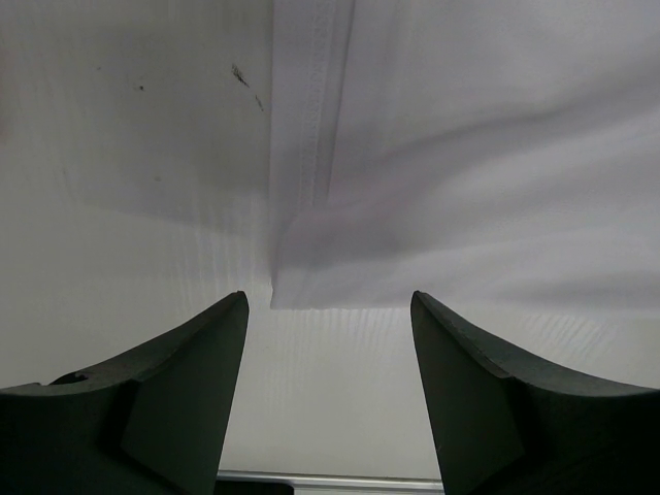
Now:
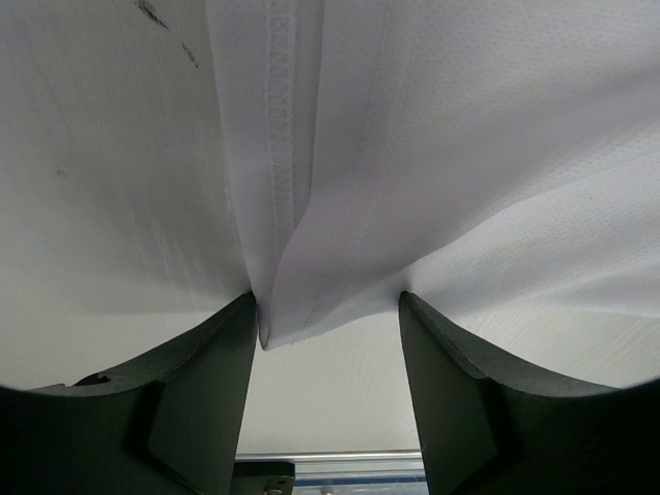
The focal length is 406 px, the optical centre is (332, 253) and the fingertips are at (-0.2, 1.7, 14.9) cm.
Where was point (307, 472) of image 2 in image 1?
out of view
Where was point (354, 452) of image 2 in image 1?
[357, 477]
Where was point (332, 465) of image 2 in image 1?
[334, 491]
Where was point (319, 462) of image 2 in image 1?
[320, 487]
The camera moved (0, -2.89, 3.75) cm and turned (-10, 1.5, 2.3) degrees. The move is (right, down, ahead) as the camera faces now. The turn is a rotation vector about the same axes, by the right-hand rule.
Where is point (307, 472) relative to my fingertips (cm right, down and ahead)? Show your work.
Match in image 1: out of view, so can't triangulate
Estimated depth ≈ 31.3 cm
Right of the camera = (x - centre x) · depth / focal length = (307 - 332) · 31.3 / 406 = -1.9 cm
Down from the camera = (y - centre y) · depth / focal length = (472 - 253) · 31.3 / 406 = 16.9 cm
Offset = (right, down, depth) - fingertips = (-1.9, 16.9, 31.3) - (-0.2, 1.7, 14.9) = (-1.7, 15.2, 16.4) cm
Is that point where the fingertips would close? no
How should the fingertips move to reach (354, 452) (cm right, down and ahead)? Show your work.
Match in image 1: (357, 477)
Lens distortion: small
Corrected for the turn = (357, 477) rotated by (10, -1.5, -2.3) degrees = (352, 391)
Parallax in y = 391 - 452 = -61 px
Pixels from centre = 391 - 253 = 138 px
Depth = (focal length · move down - pixels from centre · move ahead) / parallax = (406 · (-2.89) - 138 · 3.75) / (-61) = (-1173.34 - 517.5) / (-61) = -1690.84 / (-61) = 27.7 cm
Right of the camera = (x - centre x) · depth / focal length = (354 - 332) · 27.7 / 406 = 1.5 cm
Down from the camera = (y - centre y) · depth / focal length = (452 - 253) · 27.7 / 406 = 13.6 cm
Offset = (right, down, depth) - fingertips = (1.5, 13.6, 27.7) - (-0.2, 1.7, 14.9) = (1.7, 11.9, 12.8) cm
Is that point where the fingertips would close? no
